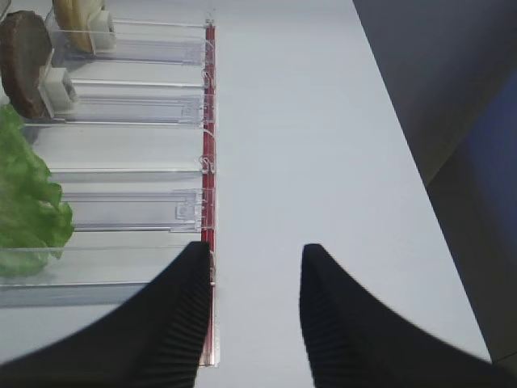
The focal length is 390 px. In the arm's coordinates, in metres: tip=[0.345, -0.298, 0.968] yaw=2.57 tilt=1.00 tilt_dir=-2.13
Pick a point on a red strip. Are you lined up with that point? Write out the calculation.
Red strip: pixel (208, 121)
Spot straight below the gripper: (261, 372)
Gap right in the image ≈ -0.053 m
Gap up in the image ≈ 0.229 m
Image right, in the arm's axes = (cos(yaw), sin(yaw)) = (cos(2.57), sin(2.57)) = (-0.841, 0.541)
Image up, in the arm's axes = (-sin(yaw), cos(yaw)) = (-0.541, -0.841)
Move = gap right * image right + gap up * image up = -0.053 * (-0.841, 0.541) + 0.229 * (-0.541, -0.841) = (-0.079, -0.221) m
Goal = tip + move = (0.345, -0.298) + (-0.079, -0.221) = (0.266, -0.519) m
Length of the move = sqrt((-0.079)^2 + (-0.221)^2) = 0.235 m
Lined up (within 0.02 m)? 0.235 >= 0.02, so no
